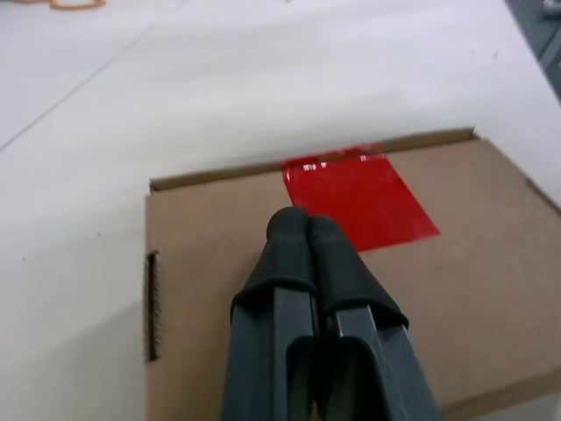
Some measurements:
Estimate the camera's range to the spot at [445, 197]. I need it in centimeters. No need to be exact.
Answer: 13
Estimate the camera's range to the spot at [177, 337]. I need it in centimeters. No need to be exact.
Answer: 9
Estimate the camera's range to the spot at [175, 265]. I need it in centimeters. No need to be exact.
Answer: 11
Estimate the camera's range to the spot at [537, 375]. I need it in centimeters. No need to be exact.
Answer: 8
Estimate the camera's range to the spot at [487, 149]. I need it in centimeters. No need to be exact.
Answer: 15
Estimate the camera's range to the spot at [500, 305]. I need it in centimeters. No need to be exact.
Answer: 10
